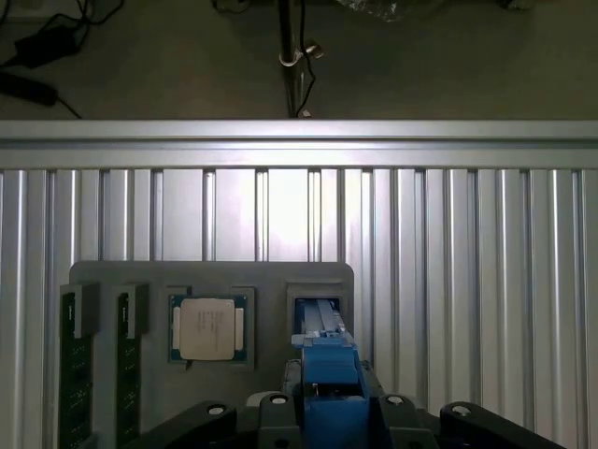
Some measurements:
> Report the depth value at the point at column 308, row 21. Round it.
Around 111 cm
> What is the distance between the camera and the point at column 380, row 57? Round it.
Around 111 cm
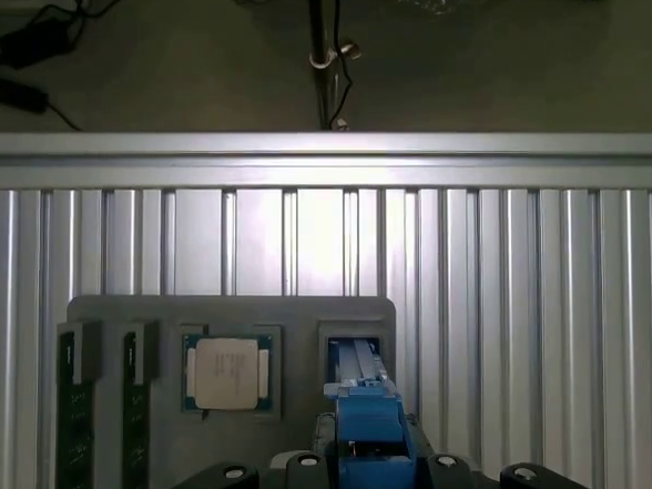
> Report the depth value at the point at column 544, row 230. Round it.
Around 28 cm
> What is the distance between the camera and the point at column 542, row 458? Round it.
Around 27 cm
